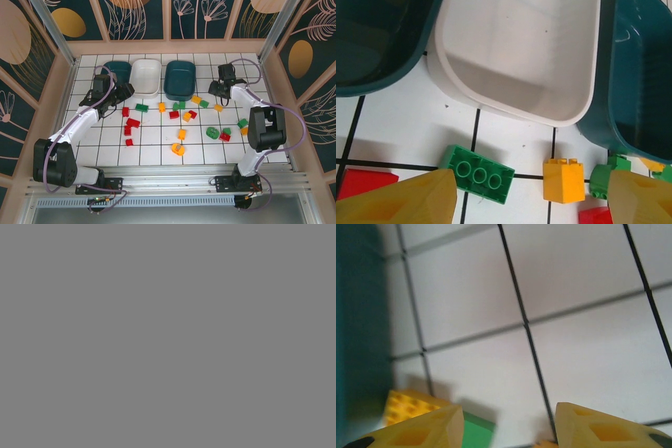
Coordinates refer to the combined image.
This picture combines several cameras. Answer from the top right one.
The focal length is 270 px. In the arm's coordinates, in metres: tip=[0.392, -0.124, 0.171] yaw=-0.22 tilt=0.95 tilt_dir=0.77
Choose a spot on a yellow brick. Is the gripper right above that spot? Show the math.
Yellow brick: pixel (563, 179)
Spot straight below the gripper: (412, 171)
Error right in the picture ≈ 0.139 m
Error up in the picture ≈ -0.010 m
Picture right, in the arm's axes = (cos(yaw), sin(yaw)) = (cos(-0.22), sin(-0.22)) = (0.976, -0.218)
Picture up, in the arm's axes = (-sin(yaw), cos(yaw)) = (0.218, 0.976)
Move = error right × picture right + error up × picture up = 0.139 × (0.976, -0.218) + (-0.010) × (0.218, 0.976) = (0.133, -0.040) m
Goal = tip + move = (0.392, -0.124) + (0.133, -0.040) = (0.525, -0.164) m
Distance to move = √(0.133² + (-0.040)²) = 0.139 m
Lined up (within 0.02 m)? 0.139 ≥ 0.02, so no
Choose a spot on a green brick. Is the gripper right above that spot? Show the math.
Green brick: pixel (477, 173)
Spot straight below the gripper: (412, 171)
Error right in the picture ≈ 0.052 m
Error up in the picture ≈ -0.003 m
Picture right, in the arm's axes = (cos(yaw), sin(yaw)) = (cos(-0.22), sin(-0.22)) = (0.976, -0.218)
Picture up, in the arm's axes = (-sin(yaw), cos(yaw)) = (0.218, 0.976)
Move = error right × picture right + error up × picture up = 0.052 × (0.976, -0.218) + (-0.003) × (0.218, 0.976) = (0.050, -0.014) m
Goal = tip + move = (0.392, -0.124) + (0.050, -0.014) = (0.442, -0.138) m
Distance to move = √(0.050² + (-0.014)²) = 0.052 m
Lined up (within 0.02 m)? 0.052 ≥ 0.02, so no
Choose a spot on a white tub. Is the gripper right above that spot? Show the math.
White tub: pixel (516, 25)
Spot straight below the gripper: (412, 171)
Error right in the picture ≈ 0.094 m
Error up in the picture ≈ 0.161 m
Picture right, in the arm's axes = (cos(yaw), sin(yaw)) = (cos(-0.22), sin(-0.22)) = (0.976, -0.218)
Picture up, in the arm's axes = (-sin(yaw), cos(yaw)) = (0.218, 0.976)
Move = error right × picture right + error up × picture up = 0.094 × (0.976, -0.218) + 0.161 × (0.218, 0.976) = (0.127, 0.137) m
Goal = tip + move = (0.392, -0.124) + (0.127, 0.137) = (0.519, 0.013) m
Distance to move = √(0.127² + 0.137²) = 0.187 m
Lined up (within 0.02 m)? 0.187 ≥ 0.02, so no
